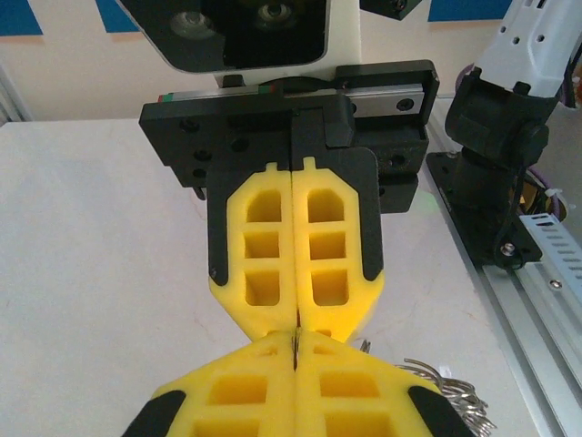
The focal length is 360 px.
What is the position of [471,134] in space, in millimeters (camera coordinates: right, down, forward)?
(176, -82, 347)

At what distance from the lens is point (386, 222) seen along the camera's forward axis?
0.413 meters

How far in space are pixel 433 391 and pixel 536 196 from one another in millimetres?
463

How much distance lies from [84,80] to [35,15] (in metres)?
0.113

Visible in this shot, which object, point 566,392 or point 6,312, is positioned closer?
point 566,392

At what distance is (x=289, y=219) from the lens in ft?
0.347

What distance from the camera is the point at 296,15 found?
0.269 feet

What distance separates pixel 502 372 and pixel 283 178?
278 mm

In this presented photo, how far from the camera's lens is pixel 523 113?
1.020 ft

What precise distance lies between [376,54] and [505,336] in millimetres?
499

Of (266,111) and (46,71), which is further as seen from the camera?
(46,71)

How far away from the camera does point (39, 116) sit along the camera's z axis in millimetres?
700

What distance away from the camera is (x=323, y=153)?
0.109 metres

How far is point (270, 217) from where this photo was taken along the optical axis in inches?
4.53

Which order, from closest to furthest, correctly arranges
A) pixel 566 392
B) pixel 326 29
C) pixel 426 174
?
pixel 326 29 < pixel 566 392 < pixel 426 174

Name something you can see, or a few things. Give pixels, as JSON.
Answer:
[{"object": "silvery rings", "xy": [446, 391]}]

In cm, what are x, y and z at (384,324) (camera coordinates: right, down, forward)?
(8.2, 9.5, 31.7)

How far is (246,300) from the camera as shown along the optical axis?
10.2cm
